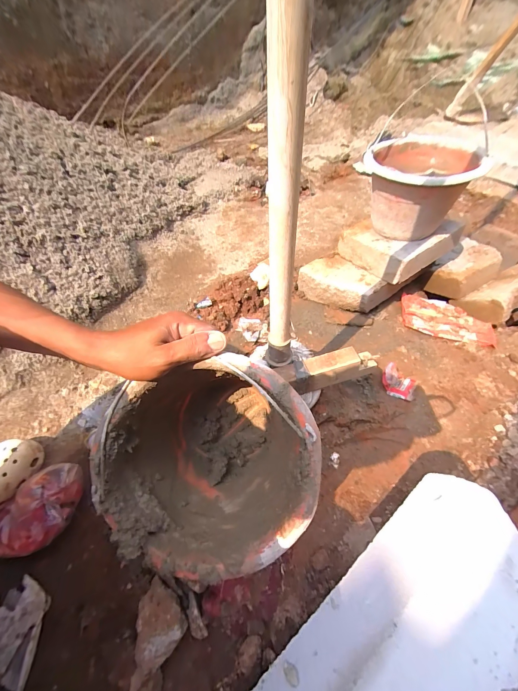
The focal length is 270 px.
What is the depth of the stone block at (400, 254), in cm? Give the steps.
Opposite edges: (338, 242), (458, 243)
Physical span ~ 33.0 cm
Span in pixels = sqrt((458 - 338)**2 + (243 - 242)**2) = 120 px
Depth = focal length * physical span / span in pixels = 270 * 33.0 / 120 = 74.2 cm
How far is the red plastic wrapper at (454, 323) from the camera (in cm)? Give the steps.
Opposite edges: (401, 308), (495, 334)
Physical span ~ 26.7 cm
Span in pixels = sqrt((495 - 401)**2 + (334 - 308)**2) = 98 px
Depth = focal length * physical span / span in pixels = 270 * 26.7 / 98 = 73.6 cm
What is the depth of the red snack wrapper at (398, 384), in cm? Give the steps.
Opposite edges: (382, 372), (412, 398)
Physical span ~ 8.8 cm
Span in pixels = sqrt((412 - 382)**2 + (398 - 372)**2) = 40 px
Depth = focal length * physical span / span in pixels = 270 * 8.8 / 40 = 59.4 cm
